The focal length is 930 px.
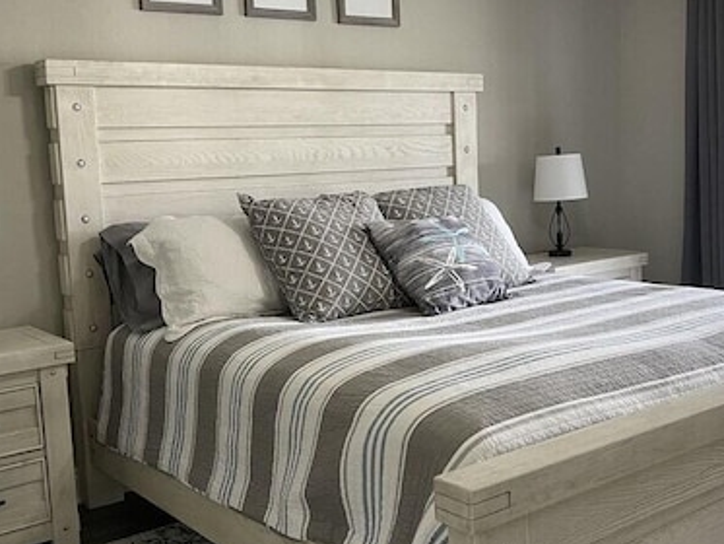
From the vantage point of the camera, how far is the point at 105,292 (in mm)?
3389

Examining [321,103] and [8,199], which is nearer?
[8,199]

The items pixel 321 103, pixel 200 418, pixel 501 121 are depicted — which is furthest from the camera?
pixel 501 121

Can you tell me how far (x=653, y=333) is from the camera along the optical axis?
255cm

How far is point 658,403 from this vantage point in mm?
2130

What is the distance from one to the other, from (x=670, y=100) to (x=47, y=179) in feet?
10.6

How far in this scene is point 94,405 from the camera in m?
3.39

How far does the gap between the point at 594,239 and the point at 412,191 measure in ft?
6.13

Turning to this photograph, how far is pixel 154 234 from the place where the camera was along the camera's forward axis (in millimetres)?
3174

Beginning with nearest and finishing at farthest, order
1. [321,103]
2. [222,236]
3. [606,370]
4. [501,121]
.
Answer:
[606,370] < [222,236] < [321,103] < [501,121]

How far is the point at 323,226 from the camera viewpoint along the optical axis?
10.4ft

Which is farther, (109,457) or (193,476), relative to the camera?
(109,457)

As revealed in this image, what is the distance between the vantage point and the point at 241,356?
2601 millimetres

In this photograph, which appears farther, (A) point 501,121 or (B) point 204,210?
(A) point 501,121

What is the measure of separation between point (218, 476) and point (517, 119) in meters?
2.79

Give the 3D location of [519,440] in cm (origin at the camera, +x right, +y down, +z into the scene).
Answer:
(32, 34, 187)

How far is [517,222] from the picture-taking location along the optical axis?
4738 millimetres

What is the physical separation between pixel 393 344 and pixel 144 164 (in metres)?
1.43

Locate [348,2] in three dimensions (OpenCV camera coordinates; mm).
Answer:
(-57, -1165, 4007)

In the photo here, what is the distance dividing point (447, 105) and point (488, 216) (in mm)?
826

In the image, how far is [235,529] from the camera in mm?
2549

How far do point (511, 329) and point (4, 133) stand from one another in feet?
6.12

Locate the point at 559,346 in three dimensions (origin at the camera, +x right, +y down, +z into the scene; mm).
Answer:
(520, 196, 2404)
